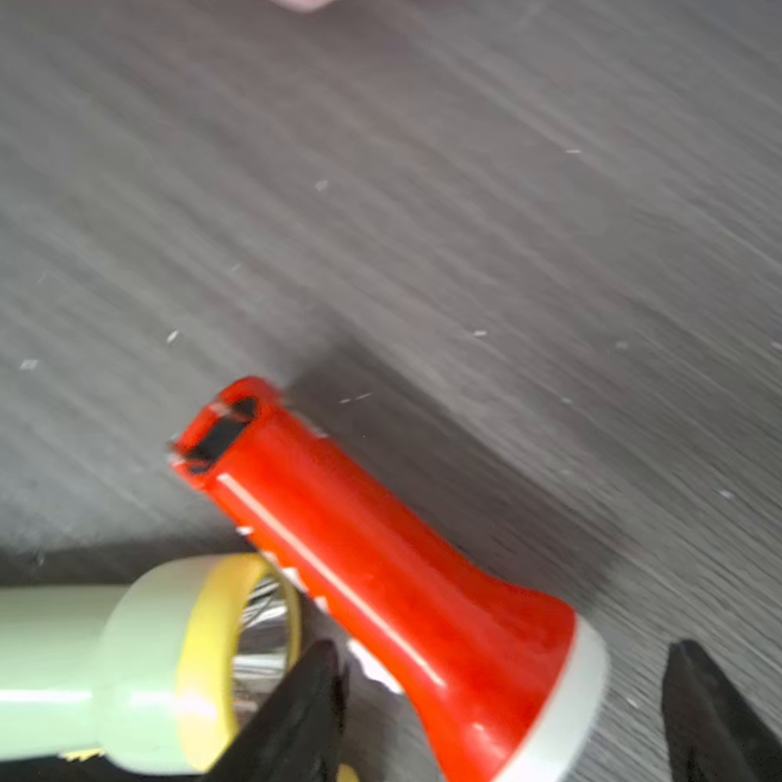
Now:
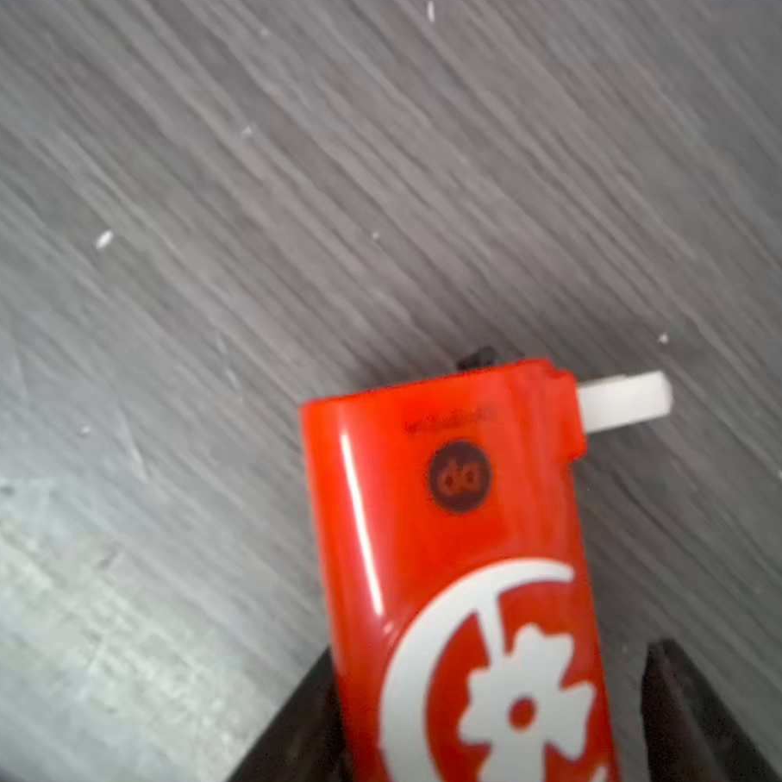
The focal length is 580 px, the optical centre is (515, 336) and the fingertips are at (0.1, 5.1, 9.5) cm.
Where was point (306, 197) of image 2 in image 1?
[270, 294]
